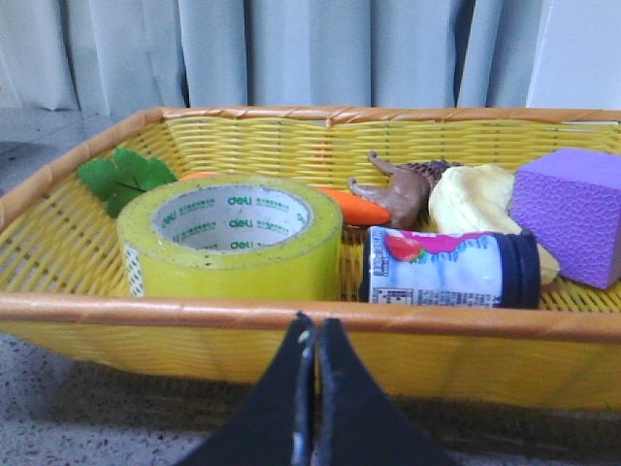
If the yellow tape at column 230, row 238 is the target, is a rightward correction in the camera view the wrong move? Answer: Yes
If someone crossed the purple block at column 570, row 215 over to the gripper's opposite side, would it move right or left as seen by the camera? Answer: Left
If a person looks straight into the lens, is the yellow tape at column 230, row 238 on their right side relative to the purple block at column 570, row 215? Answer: Yes
